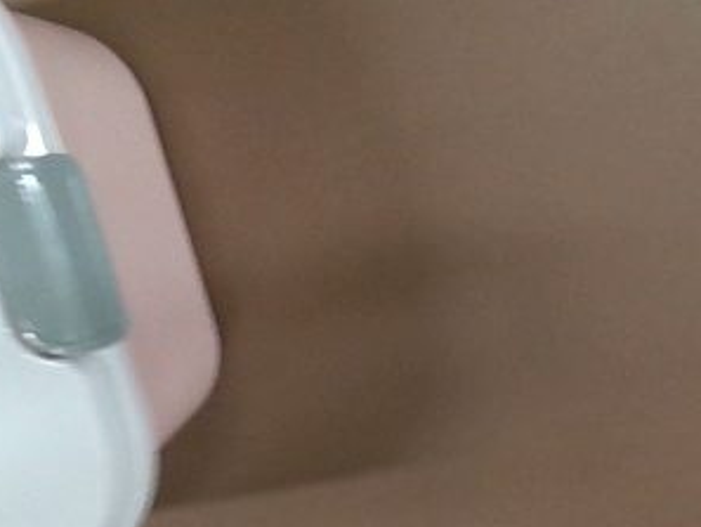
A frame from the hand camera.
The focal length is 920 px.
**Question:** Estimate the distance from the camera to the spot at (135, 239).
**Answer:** 39.8 centimetres

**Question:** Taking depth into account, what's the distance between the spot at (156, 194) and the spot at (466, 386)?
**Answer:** 17.0 centimetres

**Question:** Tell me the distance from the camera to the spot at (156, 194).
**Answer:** 43.6 centimetres

